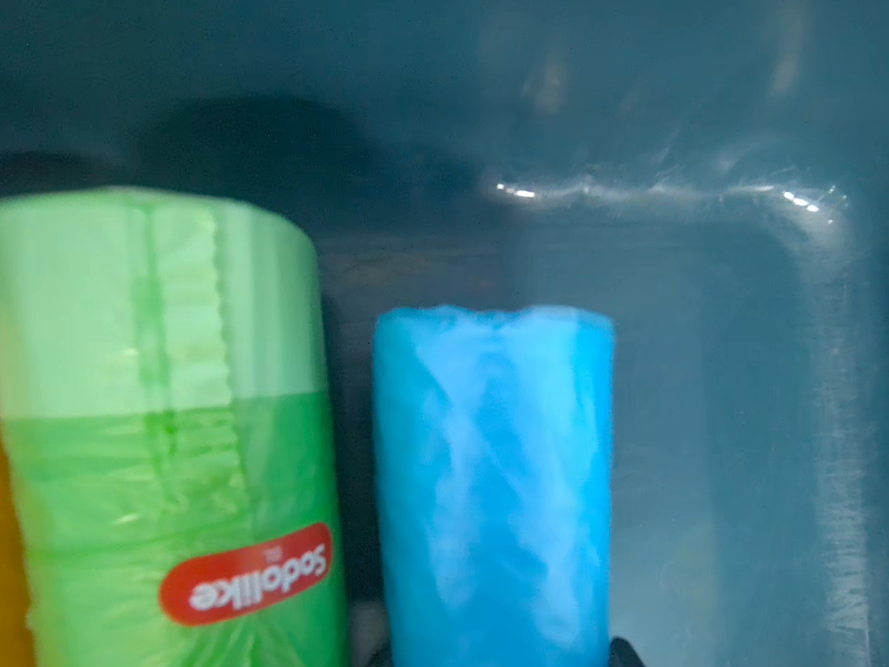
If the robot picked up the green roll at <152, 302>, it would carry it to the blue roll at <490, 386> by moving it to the right in the frame.
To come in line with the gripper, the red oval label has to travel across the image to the right.
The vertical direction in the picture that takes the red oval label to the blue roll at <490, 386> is up.
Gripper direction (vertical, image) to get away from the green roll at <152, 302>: down.
